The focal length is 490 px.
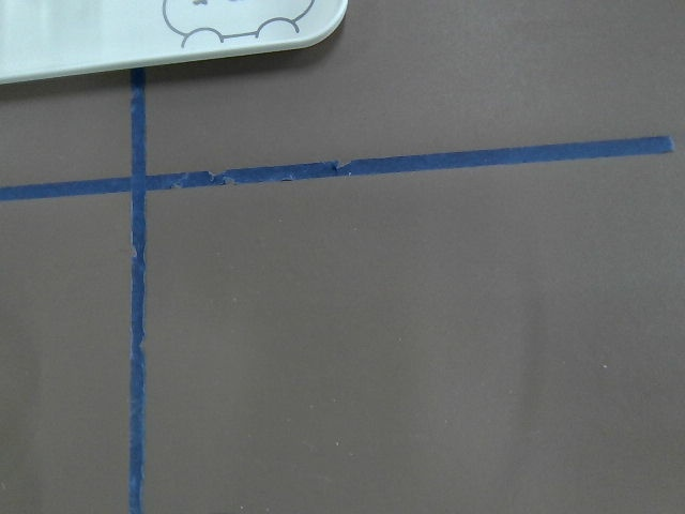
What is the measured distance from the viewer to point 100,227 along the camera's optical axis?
12.73 inches

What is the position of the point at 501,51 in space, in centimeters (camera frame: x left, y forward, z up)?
(-9.6, 30.2, 12.4)

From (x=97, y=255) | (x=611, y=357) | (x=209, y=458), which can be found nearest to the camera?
(x=611, y=357)

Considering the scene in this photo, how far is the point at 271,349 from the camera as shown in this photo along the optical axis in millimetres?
303

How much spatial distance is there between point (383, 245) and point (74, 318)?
8.06 inches

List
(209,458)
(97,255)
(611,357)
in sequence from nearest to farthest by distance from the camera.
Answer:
(611,357) → (209,458) → (97,255)

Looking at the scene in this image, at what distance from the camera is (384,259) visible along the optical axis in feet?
0.982

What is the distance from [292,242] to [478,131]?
5.20 inches

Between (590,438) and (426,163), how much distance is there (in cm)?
18.3

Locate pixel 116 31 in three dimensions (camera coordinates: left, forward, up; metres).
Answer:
(0.153, 0.333, 0.151)

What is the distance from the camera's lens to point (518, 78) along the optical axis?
0.982 ft

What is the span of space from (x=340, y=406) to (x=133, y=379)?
0.434ft

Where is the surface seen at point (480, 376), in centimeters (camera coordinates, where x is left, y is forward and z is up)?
(-7.9, 28.7, -7.0)

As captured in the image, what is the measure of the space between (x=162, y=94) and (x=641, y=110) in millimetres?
297

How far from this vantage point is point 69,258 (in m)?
0.324

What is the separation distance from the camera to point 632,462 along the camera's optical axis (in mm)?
273

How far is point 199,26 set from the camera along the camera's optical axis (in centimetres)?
32.5

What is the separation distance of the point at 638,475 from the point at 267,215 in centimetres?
26.0

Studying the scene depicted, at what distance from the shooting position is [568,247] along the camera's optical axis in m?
0.287

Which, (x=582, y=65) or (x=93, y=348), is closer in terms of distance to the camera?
(x=582, y=65)

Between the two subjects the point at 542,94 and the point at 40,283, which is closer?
the point at 542,94

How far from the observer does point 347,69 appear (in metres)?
0.313

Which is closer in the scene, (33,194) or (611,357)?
(611,357)
